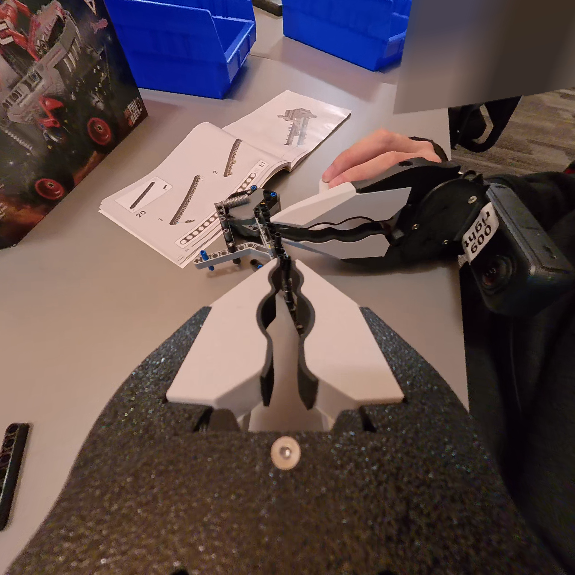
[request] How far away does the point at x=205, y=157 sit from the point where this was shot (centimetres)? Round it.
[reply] 29 cm.
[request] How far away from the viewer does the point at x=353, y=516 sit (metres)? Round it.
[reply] 0.04 m.
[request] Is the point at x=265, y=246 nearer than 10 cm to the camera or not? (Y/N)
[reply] N.
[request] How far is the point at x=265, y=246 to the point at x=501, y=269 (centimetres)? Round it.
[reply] 16 cm.
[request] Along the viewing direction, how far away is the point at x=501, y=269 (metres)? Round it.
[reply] 0.15 m.
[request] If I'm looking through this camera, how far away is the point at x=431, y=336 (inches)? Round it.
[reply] 8 in.
